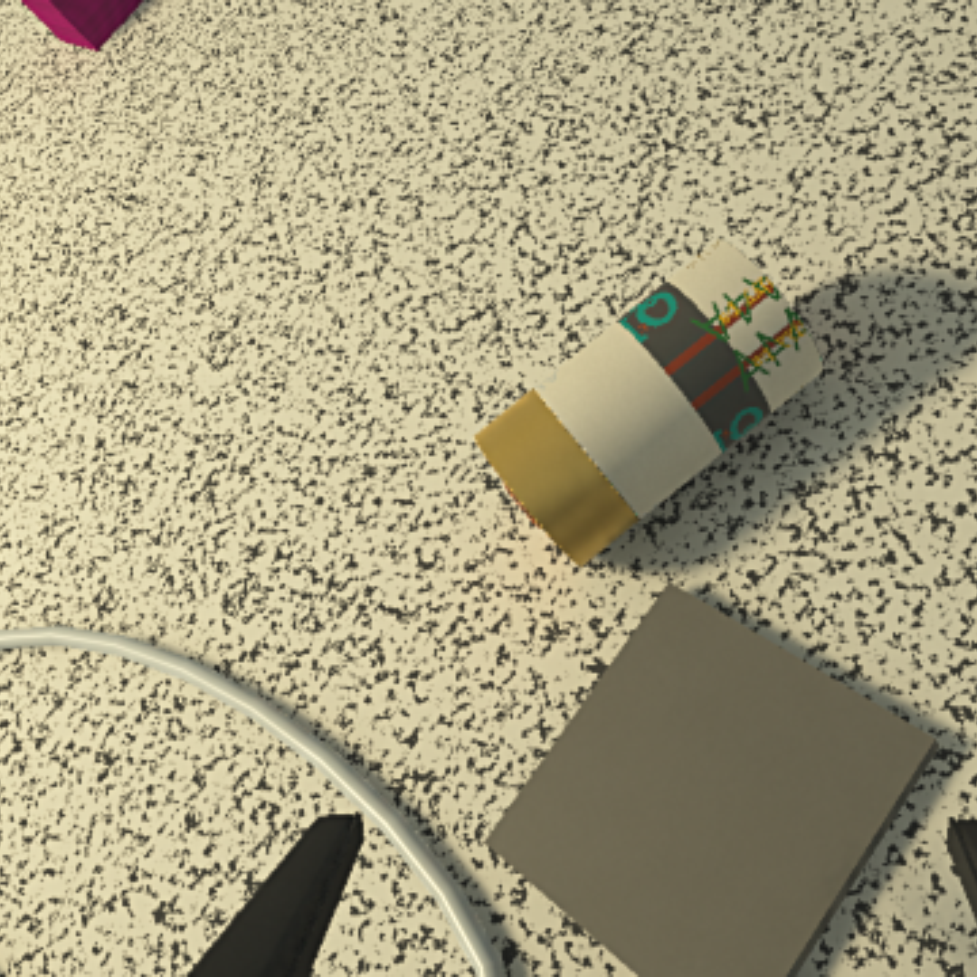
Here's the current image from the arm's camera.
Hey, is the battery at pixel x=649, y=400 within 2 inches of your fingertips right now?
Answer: no
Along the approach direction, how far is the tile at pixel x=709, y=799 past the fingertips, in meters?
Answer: 0.035 meters more.
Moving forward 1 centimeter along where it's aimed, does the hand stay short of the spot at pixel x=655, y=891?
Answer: yes
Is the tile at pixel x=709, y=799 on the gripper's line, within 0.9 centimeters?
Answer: no
